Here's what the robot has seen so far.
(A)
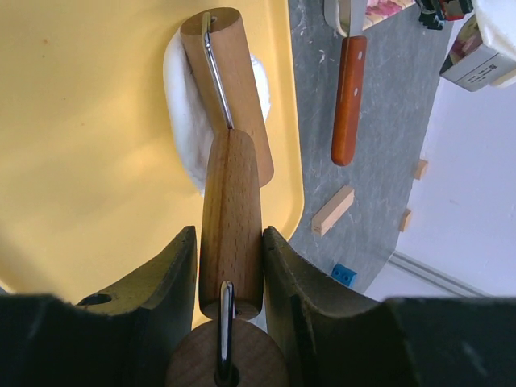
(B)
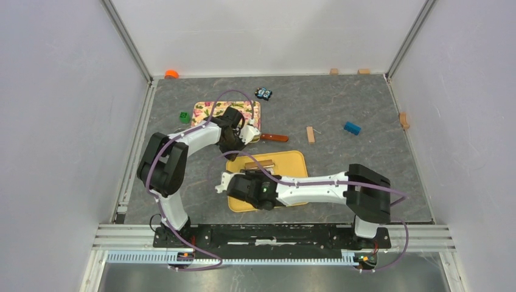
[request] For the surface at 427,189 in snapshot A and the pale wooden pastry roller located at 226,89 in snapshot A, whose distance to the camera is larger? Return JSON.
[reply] {"result": "surface at 427,189 in snapshot A"}
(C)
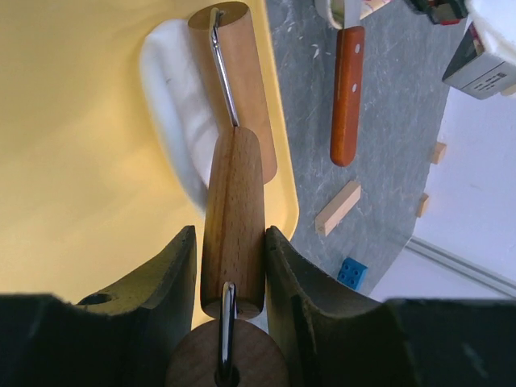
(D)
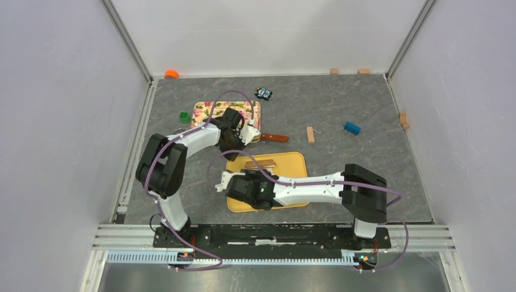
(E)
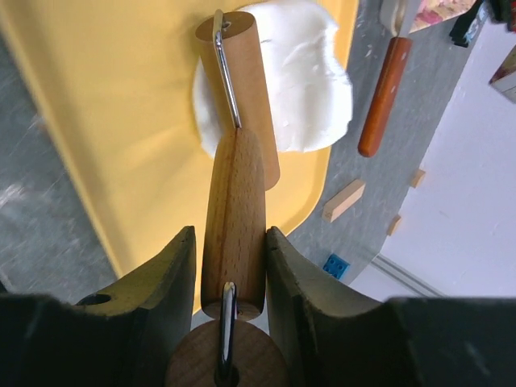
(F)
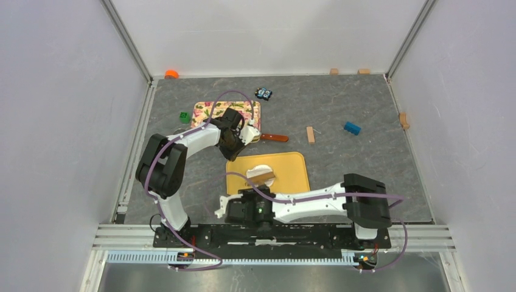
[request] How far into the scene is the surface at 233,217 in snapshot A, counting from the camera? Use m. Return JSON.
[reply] {"result_m": 0.134}
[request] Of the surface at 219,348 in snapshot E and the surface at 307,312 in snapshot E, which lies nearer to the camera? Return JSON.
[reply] {"result": "surface at 307,312 in snapshot E"}
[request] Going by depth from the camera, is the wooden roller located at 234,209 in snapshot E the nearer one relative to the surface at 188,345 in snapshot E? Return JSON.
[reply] {"result": false}
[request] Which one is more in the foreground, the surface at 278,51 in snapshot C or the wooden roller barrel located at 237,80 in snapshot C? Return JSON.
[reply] {"result": "wooden roller barrel located at 237,80 in snapshot C"}
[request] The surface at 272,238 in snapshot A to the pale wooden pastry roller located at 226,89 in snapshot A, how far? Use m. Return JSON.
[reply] {"result_m": 0.082}
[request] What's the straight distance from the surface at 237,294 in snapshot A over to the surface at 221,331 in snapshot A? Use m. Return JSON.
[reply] {"result_m": 0.025}
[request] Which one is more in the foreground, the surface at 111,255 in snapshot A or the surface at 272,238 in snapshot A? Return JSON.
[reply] {"result": "surface at 272,238 in snapshot A"}
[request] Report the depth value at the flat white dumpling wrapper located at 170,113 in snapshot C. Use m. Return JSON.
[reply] {"result_m": 0.183}
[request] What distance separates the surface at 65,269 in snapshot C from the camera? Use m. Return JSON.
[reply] {"result_m": 0.180}
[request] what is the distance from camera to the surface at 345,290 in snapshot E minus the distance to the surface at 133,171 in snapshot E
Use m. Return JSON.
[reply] {"result_m": -0.105}
